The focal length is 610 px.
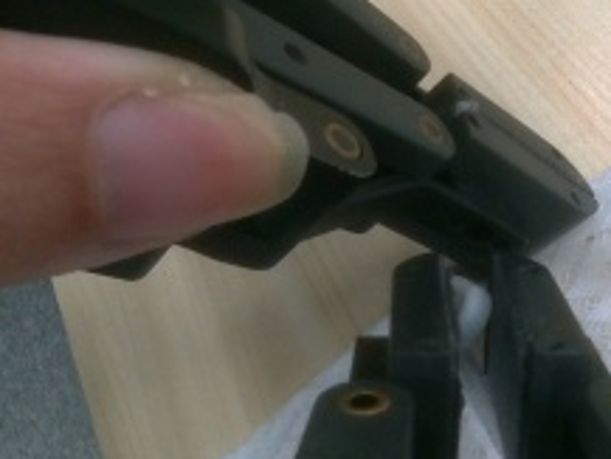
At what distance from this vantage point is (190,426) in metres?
0.160

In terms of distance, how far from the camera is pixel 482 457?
0.377ft

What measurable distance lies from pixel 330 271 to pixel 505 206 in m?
0.057

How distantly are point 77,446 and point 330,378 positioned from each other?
1.058 m

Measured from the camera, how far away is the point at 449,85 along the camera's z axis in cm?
10.9

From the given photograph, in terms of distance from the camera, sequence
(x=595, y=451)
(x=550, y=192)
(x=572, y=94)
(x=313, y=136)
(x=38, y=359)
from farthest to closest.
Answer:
(x=38, y=359), (x=572, y=94), (x=550, y=192), (x=313, y=136), (x=595, y=451)

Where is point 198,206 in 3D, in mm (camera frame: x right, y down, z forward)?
(-10, -2, 63)

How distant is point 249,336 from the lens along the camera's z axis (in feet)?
0.522

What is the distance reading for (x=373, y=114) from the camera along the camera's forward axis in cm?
9.0

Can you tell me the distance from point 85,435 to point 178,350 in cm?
100.3

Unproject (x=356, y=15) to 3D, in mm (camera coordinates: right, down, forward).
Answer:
(9, -35, 102)

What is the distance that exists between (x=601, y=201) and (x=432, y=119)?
45 mm

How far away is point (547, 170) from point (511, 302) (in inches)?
1.71

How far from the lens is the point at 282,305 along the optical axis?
0.515ft

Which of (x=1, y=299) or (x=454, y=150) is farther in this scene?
(x=1, y=299)

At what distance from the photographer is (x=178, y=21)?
0.071 meters

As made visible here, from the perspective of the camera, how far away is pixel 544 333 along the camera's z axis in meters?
0.069

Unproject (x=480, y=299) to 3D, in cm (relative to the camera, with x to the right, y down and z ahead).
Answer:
(2.9, 1.2, 9.8)

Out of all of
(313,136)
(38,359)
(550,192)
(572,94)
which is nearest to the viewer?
(313,136)

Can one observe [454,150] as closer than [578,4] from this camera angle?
Yes

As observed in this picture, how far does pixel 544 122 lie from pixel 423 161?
2.25 inches

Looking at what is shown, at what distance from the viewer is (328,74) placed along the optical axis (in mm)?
89

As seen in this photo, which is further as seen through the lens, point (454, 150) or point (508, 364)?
point (454, 150)
